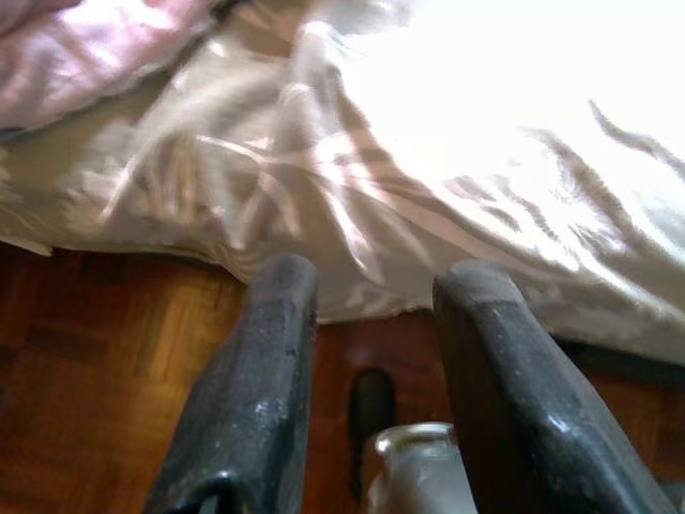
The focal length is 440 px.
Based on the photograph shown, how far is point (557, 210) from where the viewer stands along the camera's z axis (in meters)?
0.293

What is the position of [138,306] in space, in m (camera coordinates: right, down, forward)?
(-0.347, 0.095, 0.718)

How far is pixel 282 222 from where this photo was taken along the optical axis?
29.9 cm

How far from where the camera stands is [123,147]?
0.294m

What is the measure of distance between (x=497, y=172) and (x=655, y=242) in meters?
0.115

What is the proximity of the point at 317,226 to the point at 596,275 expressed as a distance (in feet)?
0.636

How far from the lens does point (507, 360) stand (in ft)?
0.210

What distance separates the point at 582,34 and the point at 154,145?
0.312m

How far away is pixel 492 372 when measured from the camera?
65 millimetres

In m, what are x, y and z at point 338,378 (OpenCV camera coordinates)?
(-0.015, 0.212, 0.715)

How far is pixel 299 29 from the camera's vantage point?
291 mm

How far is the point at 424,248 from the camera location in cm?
30.1

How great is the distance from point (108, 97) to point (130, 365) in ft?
1.785

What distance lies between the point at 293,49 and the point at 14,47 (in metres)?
0.163

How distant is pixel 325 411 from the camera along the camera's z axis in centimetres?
70.7

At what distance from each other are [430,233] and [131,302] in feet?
1.972

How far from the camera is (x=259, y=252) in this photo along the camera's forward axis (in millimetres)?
315

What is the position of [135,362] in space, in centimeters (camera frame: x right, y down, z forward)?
(-34.7, 18.5, 70.5)
